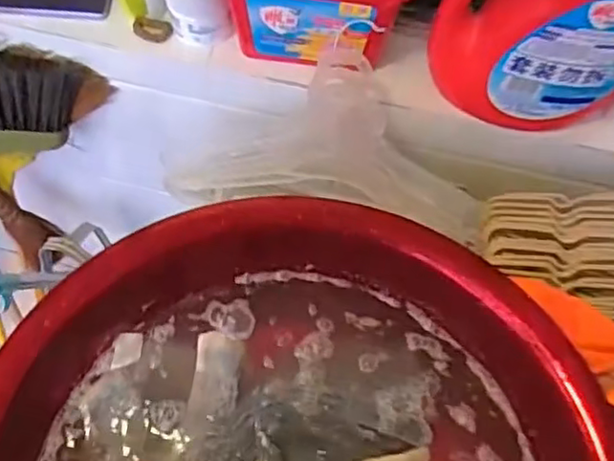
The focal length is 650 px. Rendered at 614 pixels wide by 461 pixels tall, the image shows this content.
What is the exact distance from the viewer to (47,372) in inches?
23.32

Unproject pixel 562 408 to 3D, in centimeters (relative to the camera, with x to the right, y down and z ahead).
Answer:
(22.5, 15.9, 59.3)

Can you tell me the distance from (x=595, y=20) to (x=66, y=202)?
106.4cm

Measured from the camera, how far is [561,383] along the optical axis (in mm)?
591

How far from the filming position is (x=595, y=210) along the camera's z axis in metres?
0.746

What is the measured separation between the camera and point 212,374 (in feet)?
2.149

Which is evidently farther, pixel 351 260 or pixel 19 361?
pixel 351 260

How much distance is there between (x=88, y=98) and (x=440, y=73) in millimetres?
479

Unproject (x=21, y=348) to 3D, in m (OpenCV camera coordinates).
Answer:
(-0.260, 0.108, 0.568)

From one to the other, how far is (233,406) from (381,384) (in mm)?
149

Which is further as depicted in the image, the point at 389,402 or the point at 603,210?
the point at 603,210

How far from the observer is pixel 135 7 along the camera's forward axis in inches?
31.28

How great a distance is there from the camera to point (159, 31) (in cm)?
81.2

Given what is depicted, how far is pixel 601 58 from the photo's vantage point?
660 millimetres

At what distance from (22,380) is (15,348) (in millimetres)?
30

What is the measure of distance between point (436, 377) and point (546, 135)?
336mm

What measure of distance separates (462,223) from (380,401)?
24.7cm

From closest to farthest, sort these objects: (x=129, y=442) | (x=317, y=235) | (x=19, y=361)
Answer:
(x=19, y=361)
(x=129, y=442)
(x=317, y=235)

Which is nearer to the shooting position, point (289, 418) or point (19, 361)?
point (19, 361)

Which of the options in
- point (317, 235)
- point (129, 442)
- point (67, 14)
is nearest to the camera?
point (129, 442)

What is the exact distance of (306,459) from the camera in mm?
621

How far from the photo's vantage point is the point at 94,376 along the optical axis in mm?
643

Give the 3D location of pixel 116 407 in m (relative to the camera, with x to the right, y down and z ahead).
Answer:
(-0.192, 0.178, 0.633)
